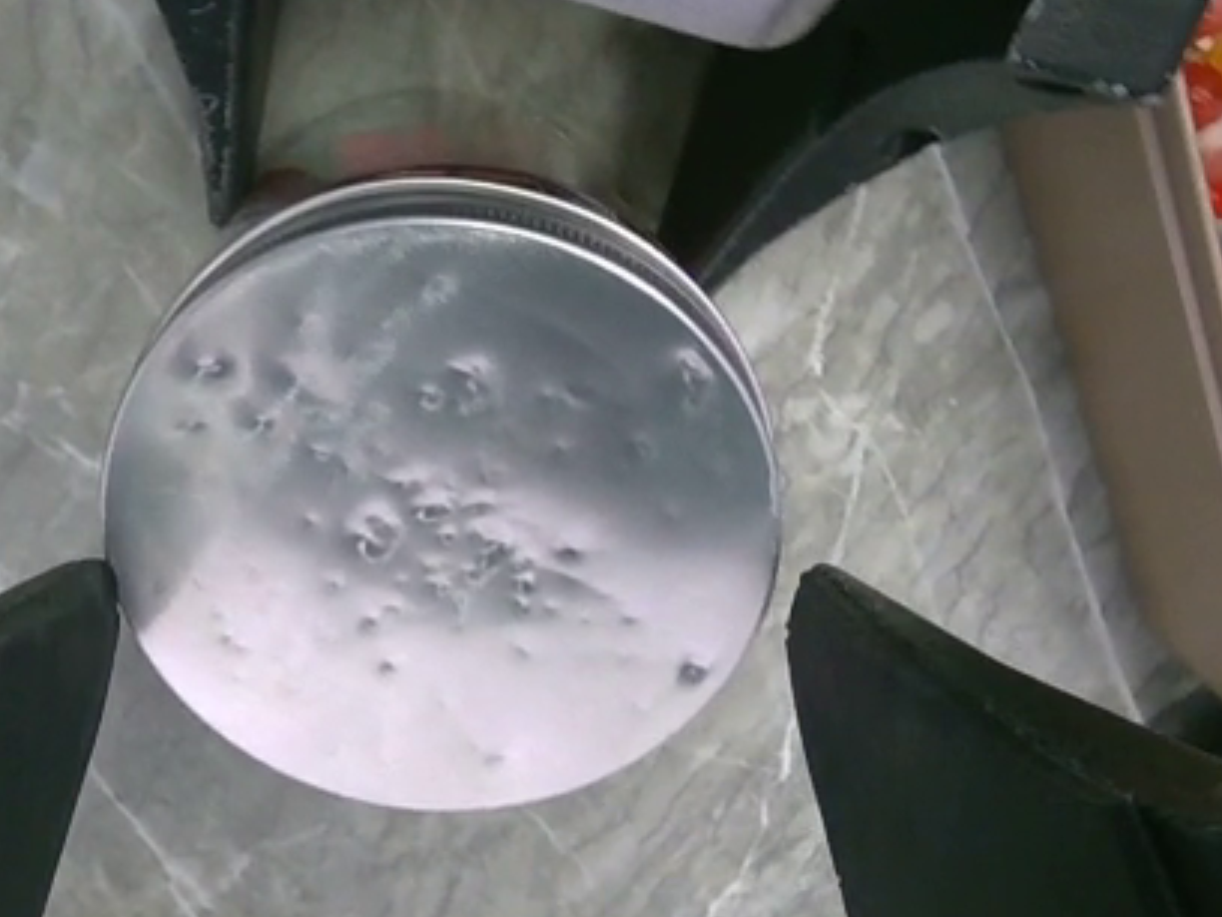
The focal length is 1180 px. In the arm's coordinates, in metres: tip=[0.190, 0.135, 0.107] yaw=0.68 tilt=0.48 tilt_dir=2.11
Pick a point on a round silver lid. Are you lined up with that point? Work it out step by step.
Round silver lid: pixel (444, 483)
Where the gripper would land: (442, 586)
Offset right in the image ≈ 0.001 m
Offset up in the image ≈ 0.015 m
Image right, in the arm's axes = (cos(yaw), sin(yaw)) = (cos(0.68), sin(0.68)) = (0.778, 0.629)
Image up, in the arm's axes = (-sin(yaw), cos(yaw)) = (-0.629, 0.778)
Move = offset right · image right + offset up · image up = 0.001 · (0.778, 0.629) + 0.015 · (-0.629, 0.778) = (-0.009, 0.012) m
New position = tip + move = (0.190, 0.135) + (-0.009, 0.012) = (0.181, 0.147) m
Length of the move = √((-0.009)² + 0.012²) = 0.015 m
Lined up (within 0.02 m)? 0.015 < 0.02, so yes
